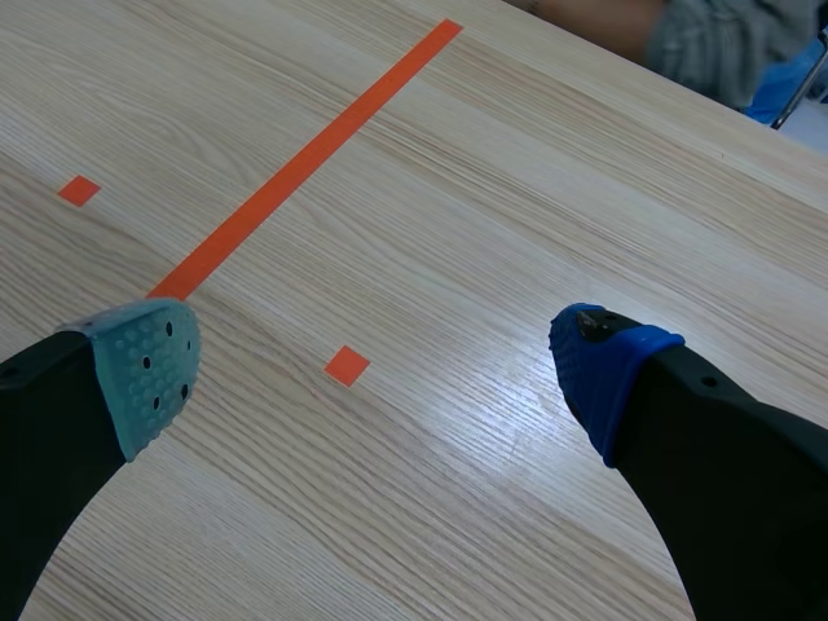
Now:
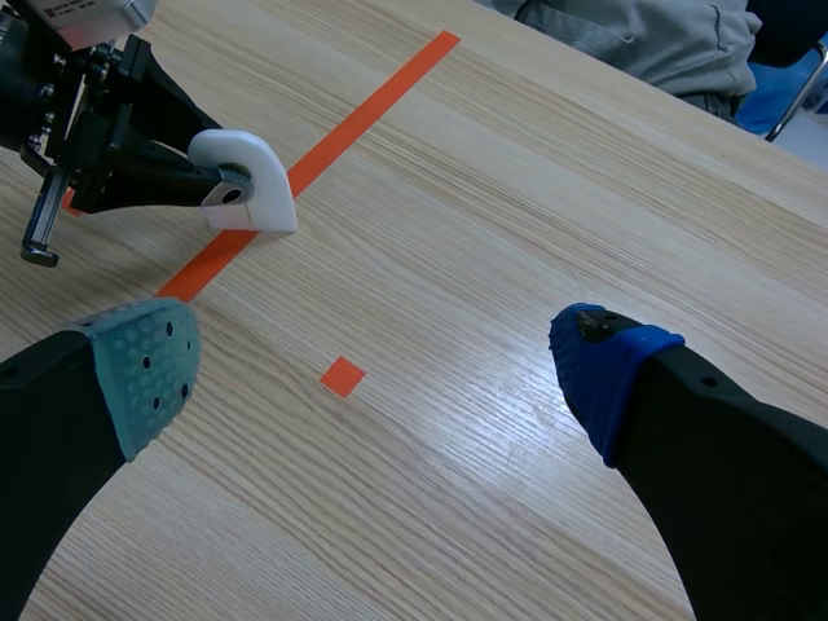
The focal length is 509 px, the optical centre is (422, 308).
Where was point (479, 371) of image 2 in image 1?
[483, 360]
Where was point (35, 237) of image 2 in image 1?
moved
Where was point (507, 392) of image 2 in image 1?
[512, 381]
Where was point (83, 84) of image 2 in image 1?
moved
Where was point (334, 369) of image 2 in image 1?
[338, 358]
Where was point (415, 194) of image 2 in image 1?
[419, 183]
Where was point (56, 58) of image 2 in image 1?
moved
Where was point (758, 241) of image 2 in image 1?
[764, 229]
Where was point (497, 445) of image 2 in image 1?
[502, 433]
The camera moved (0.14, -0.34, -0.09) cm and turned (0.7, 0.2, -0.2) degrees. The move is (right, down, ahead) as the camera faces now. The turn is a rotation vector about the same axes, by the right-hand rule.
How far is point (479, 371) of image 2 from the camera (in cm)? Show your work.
In image 1: (483, 360)
Lens distortion: small
Without the rotation = (483, 360) rotated by (-0.7, -0.2, 0.2) degrees = (481, 366)
Parallax in y = 366 - 371 = -5 px, too small to triangulate
Depth by eye ~ 31.7 cm
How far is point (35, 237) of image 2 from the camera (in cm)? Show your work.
In image 1: it moved, so can't triangulate
Depth by eye ~ 22.5 cm
